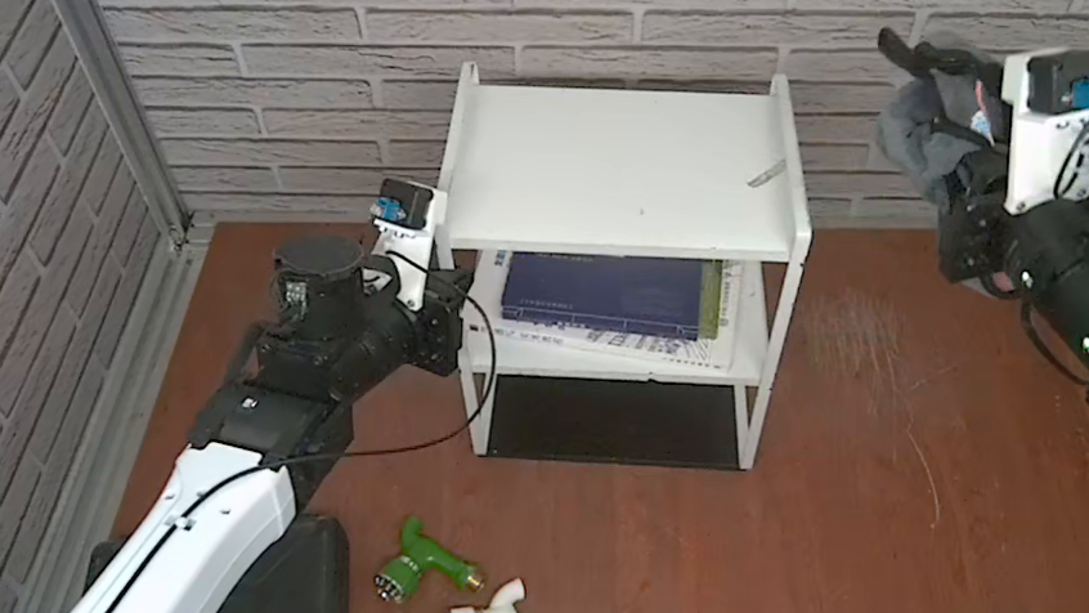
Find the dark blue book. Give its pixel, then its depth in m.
(646, 295), 0.886 m
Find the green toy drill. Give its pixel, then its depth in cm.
(399, 578), 88.6 cm
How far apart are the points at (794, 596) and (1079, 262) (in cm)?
50.2
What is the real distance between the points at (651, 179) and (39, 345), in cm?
66.1
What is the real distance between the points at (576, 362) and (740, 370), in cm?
15.4
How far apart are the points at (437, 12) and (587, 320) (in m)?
0.41
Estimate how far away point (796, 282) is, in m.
0.75
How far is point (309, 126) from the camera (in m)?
1.15
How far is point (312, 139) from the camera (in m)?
1.17
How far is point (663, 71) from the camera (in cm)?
109.3
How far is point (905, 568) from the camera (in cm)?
93.2
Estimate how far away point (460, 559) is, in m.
0.93
